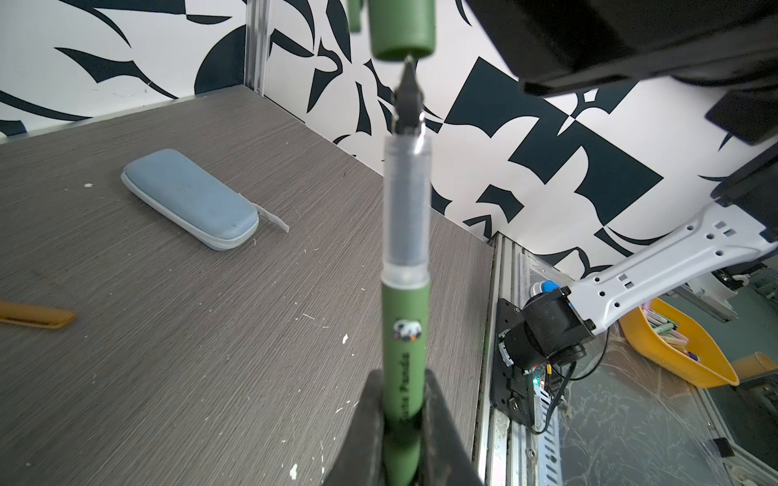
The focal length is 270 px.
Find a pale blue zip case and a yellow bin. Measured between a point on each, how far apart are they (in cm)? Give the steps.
Pale blue zip case: at (163, 177), depth ≈ 36.2 cm
Yellow bin: at (711, 371), depth ≈ 58.4 cm
Offset in the image plane ≈ 104.9 cm
Depth offset = 58.4 - 36.2 = 22.2 cm
Total distance = sqrt(offset in the image plane^2 + depth offset^2) = sqrt(104.9^2 + 22.2^2) = 107.2 cm
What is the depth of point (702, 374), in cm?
59.8
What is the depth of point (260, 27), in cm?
61.8
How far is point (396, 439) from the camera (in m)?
0.066
